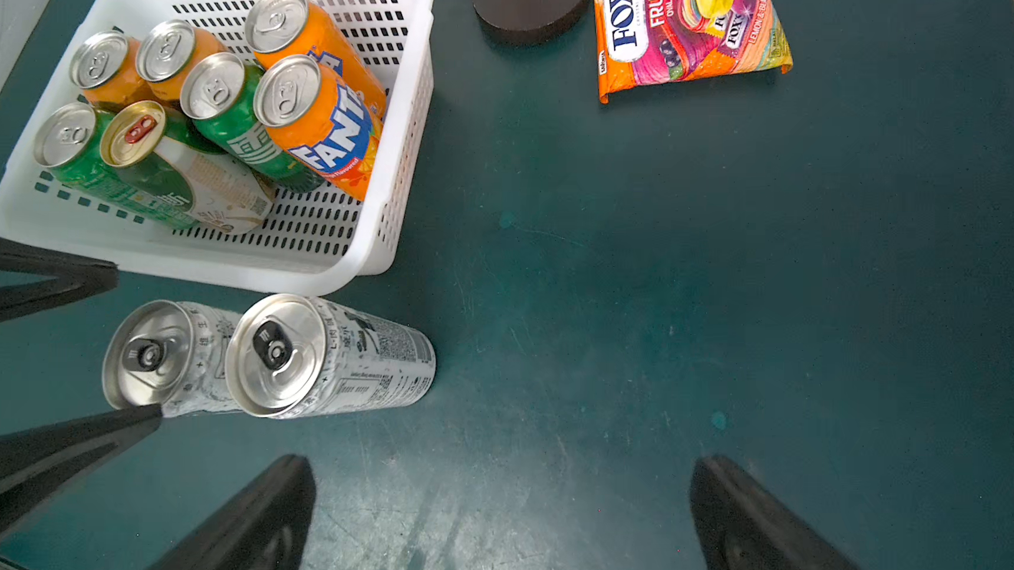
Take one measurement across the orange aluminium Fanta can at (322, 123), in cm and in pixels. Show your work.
True size: about 6.1 cm
Edge pixels: (298, 158), (349, 86)
Size in the image = sqrt((349 - 298)^2 + (158 - 86)^2) = 88 px
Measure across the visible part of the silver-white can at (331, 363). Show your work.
True size: about 5.4 cm
Edge pixels: (331, 302), (331, 413)
Size in the image = 413 - 302 = 111 px
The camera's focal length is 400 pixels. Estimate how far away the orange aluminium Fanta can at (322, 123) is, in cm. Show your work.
Depth = focal length * true size / size in the image = 400 * 6.1 / 88 = 27.7 cm
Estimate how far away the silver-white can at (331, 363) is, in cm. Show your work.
Depth = focal length * true size / size in the image = 400 * 5.4 / 111 = 19.5 cm
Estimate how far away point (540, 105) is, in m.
0.379
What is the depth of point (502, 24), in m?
0.392
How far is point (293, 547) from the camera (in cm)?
9.3
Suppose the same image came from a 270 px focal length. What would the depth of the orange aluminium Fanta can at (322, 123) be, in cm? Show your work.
Depth = focal length * true size / size in the image = 270 * 6.1 / 88 = 18.7 cm
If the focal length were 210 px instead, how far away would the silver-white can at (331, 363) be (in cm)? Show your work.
Depth = focal length * true size / size in the image = 210 * 5.4 / 111 = 10.2 cm
